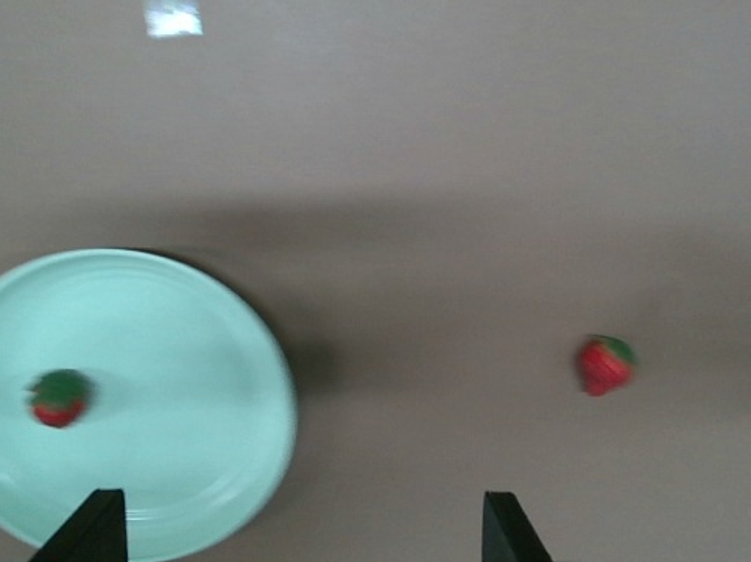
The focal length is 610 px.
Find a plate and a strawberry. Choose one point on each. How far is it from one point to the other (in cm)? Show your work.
Plate: at (186, 425), depth ≈ 37.0 cm
Strawberry: at (608, 361), depth ≈ 36.9 cm
Offset across the image ≈ 26.2 cm
Depth offset = 37.0 − 36.9 = 0.1 cm
Total distance = √(offset across the image² + depth offset²) = √(26.2² + 0.1²) = 26.2 cm
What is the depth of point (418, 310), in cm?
37.0
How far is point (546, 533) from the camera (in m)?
0.420
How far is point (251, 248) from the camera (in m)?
0.351
